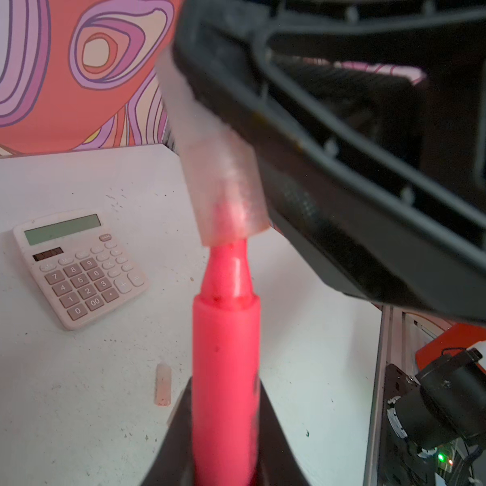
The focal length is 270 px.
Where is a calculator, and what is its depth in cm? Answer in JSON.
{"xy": [88, 276], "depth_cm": 35.0}
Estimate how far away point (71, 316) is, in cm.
30.8
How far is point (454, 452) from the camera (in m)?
0.392
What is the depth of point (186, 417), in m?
0.074
